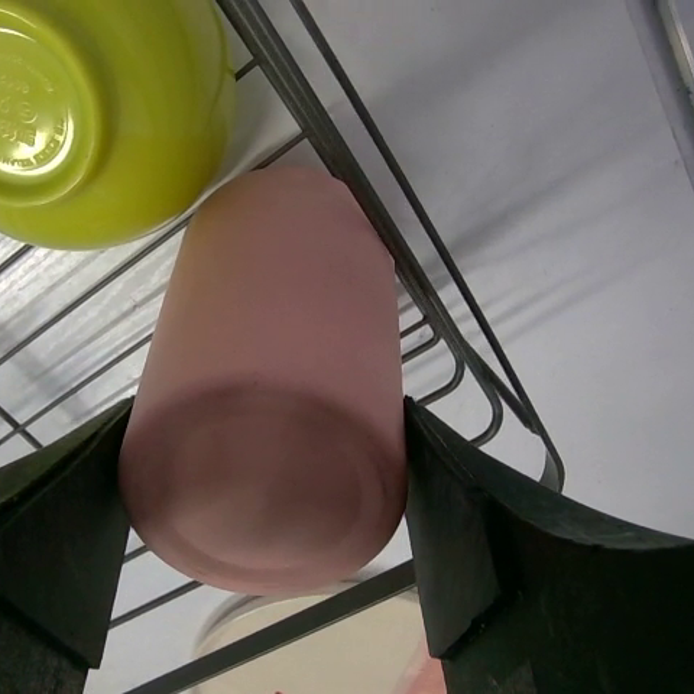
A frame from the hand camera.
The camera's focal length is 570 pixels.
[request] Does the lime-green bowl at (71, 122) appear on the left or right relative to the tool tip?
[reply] left
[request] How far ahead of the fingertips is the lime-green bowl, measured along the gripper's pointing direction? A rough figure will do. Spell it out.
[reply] six centimetres
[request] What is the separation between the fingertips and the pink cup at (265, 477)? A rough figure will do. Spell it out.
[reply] three centimetres
